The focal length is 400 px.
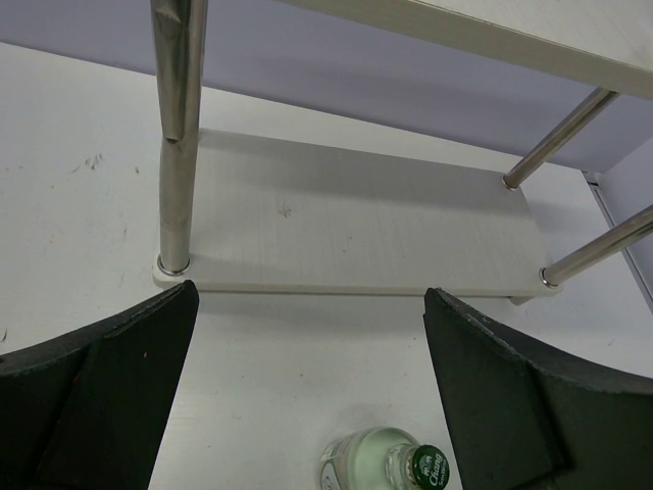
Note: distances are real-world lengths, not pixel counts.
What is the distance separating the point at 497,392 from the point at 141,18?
0.586m

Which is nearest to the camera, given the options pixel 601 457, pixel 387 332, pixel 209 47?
pixel 601 457

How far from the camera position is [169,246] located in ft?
1.096

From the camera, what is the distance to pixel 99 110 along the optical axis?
50.8cm

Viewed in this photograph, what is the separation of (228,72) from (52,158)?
10.08 inches

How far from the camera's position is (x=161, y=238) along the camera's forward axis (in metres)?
0.330

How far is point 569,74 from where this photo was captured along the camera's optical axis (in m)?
0.209

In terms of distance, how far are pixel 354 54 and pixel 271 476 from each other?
1.725 ft

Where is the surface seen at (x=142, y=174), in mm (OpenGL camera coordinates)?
(-222, 89, -482)

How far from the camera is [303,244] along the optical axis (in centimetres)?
42.9

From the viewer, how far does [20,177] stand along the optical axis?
43.4cm

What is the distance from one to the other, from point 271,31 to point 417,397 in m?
0.491

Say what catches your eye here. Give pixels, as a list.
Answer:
- clear bottle (372,464)

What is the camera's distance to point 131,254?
0.430 metres

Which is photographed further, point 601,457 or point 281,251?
point 281,251

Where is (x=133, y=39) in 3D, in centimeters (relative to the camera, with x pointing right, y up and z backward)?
(-25.3, 27.4, -52.1)

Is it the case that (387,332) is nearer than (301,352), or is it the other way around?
(301,352)

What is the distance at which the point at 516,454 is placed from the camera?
0.078 meters
